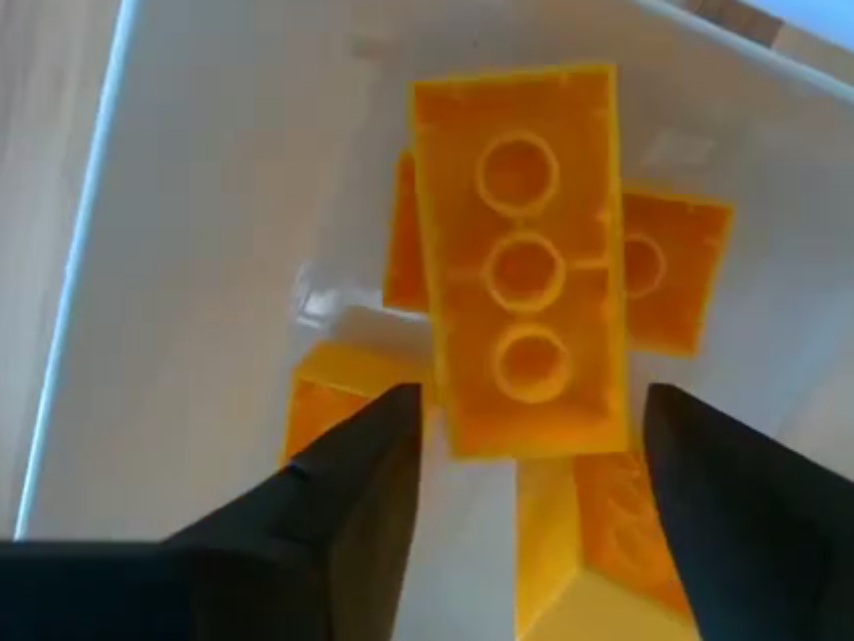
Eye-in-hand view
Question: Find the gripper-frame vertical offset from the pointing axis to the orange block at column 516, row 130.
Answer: For the arm to point straight at the orange block at column 516, row 130, its up/down shift in the gripper's own frame is 1.8 in up.

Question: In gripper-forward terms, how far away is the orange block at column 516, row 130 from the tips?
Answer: The orange block at column 516, row 130 lies ahead of the gripper tips, along the gripper axis, by 0.2 in.

